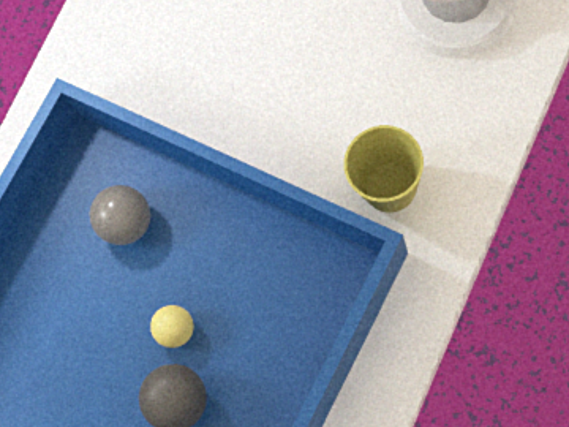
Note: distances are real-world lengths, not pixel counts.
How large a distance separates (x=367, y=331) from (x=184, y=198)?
0.801 ft

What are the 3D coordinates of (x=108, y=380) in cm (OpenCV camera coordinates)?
(-17.9, 17.0, 147.3)

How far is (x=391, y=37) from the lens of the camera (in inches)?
60.32

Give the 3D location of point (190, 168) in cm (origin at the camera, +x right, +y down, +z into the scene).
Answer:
(-9.9, -4.8, 152.3)

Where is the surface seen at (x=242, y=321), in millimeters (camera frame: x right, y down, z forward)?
(-43, 111, 1468)

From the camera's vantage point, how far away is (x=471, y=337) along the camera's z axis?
2.089m

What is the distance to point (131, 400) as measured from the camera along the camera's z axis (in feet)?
4.801

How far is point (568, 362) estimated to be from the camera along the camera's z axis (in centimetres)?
205.7

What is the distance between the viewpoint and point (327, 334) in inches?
57.13

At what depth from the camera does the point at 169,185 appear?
1521 mm

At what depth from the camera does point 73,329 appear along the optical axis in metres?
1.493

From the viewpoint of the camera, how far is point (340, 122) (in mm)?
1514

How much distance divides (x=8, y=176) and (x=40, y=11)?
92.2 centimetres

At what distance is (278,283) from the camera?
1473mm
